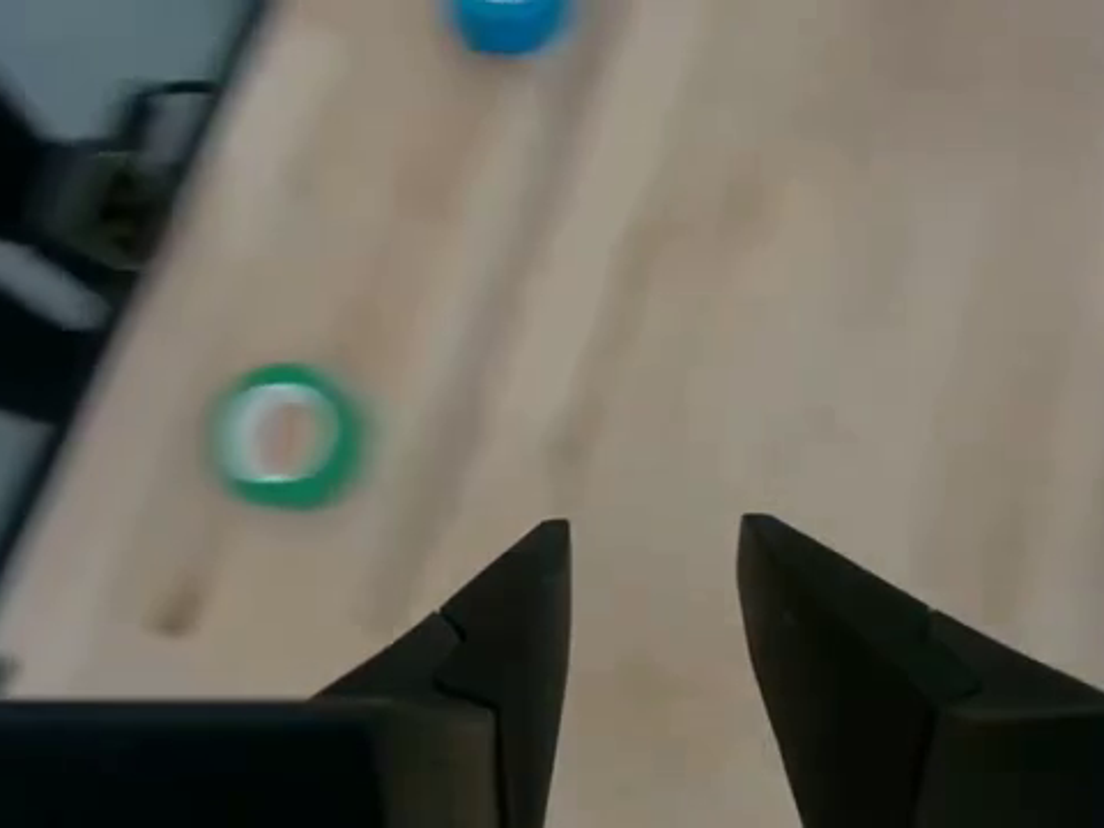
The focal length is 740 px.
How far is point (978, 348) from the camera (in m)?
0.311
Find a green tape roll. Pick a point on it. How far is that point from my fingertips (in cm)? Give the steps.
Where the fingertips would meet: at (651, 544), depth ≈ 10.9 cm
Green tape roll: at (297, 481), depth ≈ 30.3 cm
Ahead = object depth − fingertip depth = 30.3 − 10.9 = 19.4 cm
Right of the fingertips ≈ -12.6 cm
Down from the fingertips ≈ 0.8 cm
Distance = √(ahead² + right² + down²) = √(19.4² + (-12.6)² + 0.8²) = 23.1 cm
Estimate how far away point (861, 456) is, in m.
0.306
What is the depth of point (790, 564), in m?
0.086
